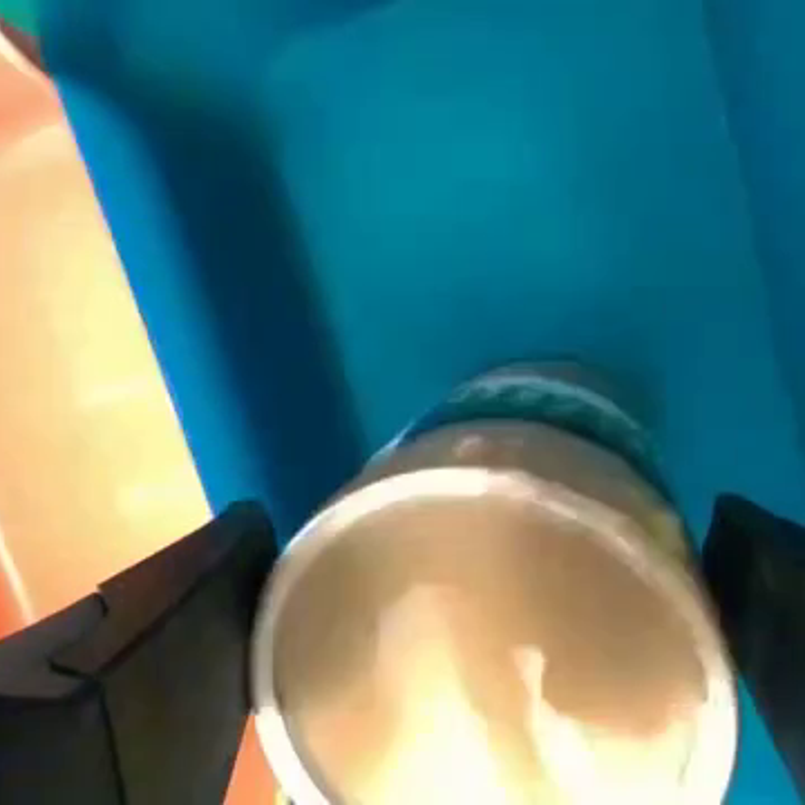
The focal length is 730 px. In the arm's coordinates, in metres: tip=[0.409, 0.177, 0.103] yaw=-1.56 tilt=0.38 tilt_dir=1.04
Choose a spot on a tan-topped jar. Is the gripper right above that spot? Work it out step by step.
Tan-topped jar: at (481, 627)
Spot straight below the gripper: (490, 537)
Offset right in the picture ≈ 0.006 m
Offset up in the picture ≈ -0.001 m
Picture right, in the arm's axes = (cos(yaw), sin(yaw)) = (cos(-1.56), sin(-1.56)) = (0.011, -1.000)
Picture up, in the arm's axes = (-sin(yaw), cos(yaw)) = (1.000, 0.011)
Move = offset right · picture right + offset up · picture up = 0.006 · (0.011, -1.000) + (-0.001) · (1.000, 0.011) = (-0.001, -0.006) m
Target = tip + move = (0.409, 0.177) + (-0.001, -0.006) = (0.408, 0.171) m
Length of the move = √((-0.001)² + (-0.006)²) = 0.006 m
Lined up (within 0.02 m)? 0.006 < 0.02, so yes
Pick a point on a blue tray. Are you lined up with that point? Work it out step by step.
Blue tray: at (551, 202)
Spot straight below the gripper: (490, 537)
Offset right in the picture ≈ -0.005 m, ignoring height (the point only appears right of the landing spot because of the viewpoint)
Offset up in the picture ≈ 0.058 m
Picture right, in the arm's axes = (cos(yaw), sin(yaw)) = (cos(-1.56), sin(-1.56)) = (0.011, -1.000)
Picture up, in the arm's axes = (-sin(yaw), cos(yaw)) = (1.000, 0.011)
Move = offset right · picture right + offset up · picture up = -0.005 · (0.011, -1.000) + 0.058 · (1.000, 0.011) = (0.058, 0.006) m
Target = tip + move = (0.409, 0.177) + (0.058, 0.006) = (0.467, 0.183) m
Length of the move = √(0.058² + 0.006²) = 0.058 m
Lined up (within 0.02 m)? 0.058 ≥ 0.02, so no
